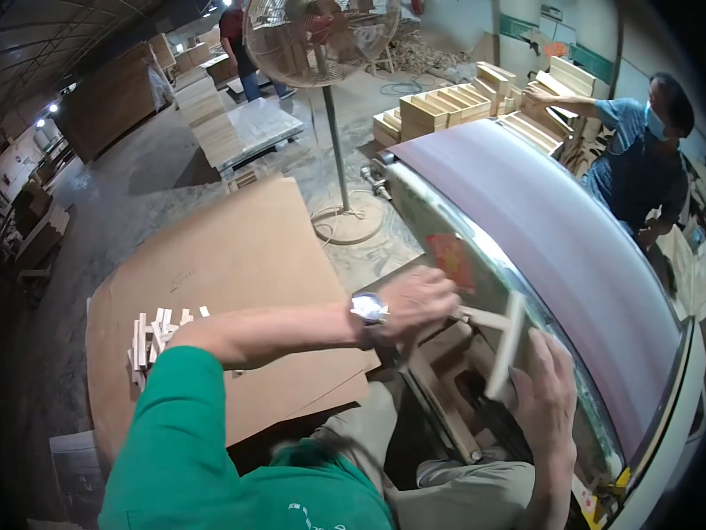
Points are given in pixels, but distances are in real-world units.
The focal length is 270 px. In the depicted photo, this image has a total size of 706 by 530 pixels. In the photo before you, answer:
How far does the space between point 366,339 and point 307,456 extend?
0.32 metres

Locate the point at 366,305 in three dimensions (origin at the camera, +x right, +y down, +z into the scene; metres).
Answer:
(0.016, 0.045, 0.304)

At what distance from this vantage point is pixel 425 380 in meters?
0.56

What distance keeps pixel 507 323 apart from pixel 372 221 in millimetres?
1225

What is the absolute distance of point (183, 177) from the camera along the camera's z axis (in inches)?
82.73

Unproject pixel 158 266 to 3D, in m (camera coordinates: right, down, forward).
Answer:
(-0.724, 0.001, 0.827)

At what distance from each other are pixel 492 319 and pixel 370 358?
31.4 centimetres

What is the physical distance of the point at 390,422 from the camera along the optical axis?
55.4 cm

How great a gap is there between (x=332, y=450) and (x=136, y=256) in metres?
1.11

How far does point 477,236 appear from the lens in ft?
1.63

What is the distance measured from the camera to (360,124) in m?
2.17

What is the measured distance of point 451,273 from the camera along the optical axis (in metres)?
0.59

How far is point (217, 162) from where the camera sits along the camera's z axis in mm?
1755

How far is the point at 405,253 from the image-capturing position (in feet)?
4.44

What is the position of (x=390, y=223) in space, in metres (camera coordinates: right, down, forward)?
(0.209, -0.229, 1.494)

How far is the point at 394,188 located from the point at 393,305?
1.383 ft

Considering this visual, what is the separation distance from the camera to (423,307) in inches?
12.30
